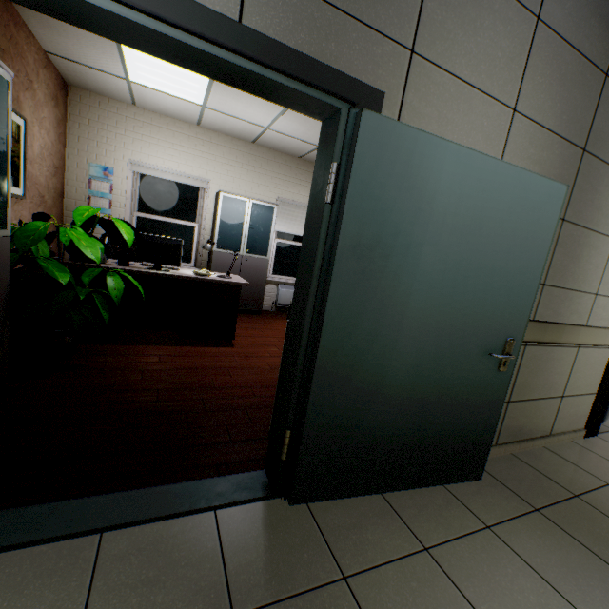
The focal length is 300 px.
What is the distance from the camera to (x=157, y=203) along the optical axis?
5.67 m

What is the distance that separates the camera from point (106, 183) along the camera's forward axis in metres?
5.14

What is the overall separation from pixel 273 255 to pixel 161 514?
563cm

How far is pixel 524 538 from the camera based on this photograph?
1.76 m

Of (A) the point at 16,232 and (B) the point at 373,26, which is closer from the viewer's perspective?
(B) the point at 373,26

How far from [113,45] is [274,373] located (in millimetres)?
4099

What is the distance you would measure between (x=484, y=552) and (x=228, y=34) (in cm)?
269

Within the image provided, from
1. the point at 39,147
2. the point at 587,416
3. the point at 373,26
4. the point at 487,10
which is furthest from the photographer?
the point at 39,147

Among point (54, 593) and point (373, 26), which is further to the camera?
point (373, 26)

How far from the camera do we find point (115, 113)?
16.4 feet

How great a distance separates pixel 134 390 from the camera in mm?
2609

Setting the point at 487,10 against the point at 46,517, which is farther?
the point at 487,10

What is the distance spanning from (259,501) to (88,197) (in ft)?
18.3

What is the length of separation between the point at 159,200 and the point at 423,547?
20.2ft

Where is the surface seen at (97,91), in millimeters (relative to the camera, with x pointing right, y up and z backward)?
(-3229, 3318, -4750)

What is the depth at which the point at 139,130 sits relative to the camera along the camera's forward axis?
17.0 ft

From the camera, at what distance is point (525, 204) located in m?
1.76

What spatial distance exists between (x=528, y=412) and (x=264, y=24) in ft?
10.8

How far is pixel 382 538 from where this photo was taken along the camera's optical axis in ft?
5.26

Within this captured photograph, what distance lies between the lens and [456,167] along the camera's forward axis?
5.10 ft

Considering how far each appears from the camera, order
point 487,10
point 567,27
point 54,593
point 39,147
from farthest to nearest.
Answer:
point 39,147
point 567,27
point 487,10
point 54,593

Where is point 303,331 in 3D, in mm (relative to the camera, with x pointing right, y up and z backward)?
(-7, -140, -1576)

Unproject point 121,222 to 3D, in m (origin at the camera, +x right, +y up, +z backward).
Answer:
(-1.77, 0.80, -2.94)
